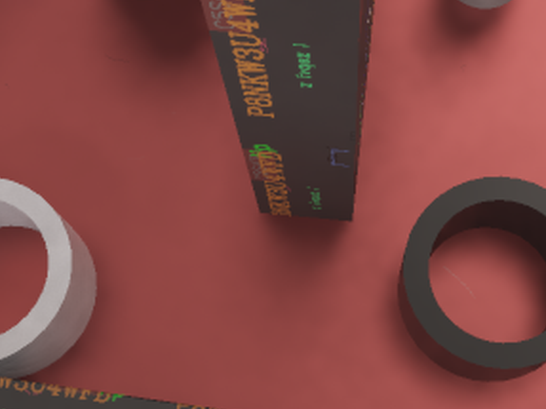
pixel (299, 185)-pixel (12, 137) closer to camera = pixel (299, 185)
which farther pixel (335, 143) or pixel (377, 246) = pixel (377, 246)
pixel (524, 297) distance from pixel (377, 246) (mm) = 88
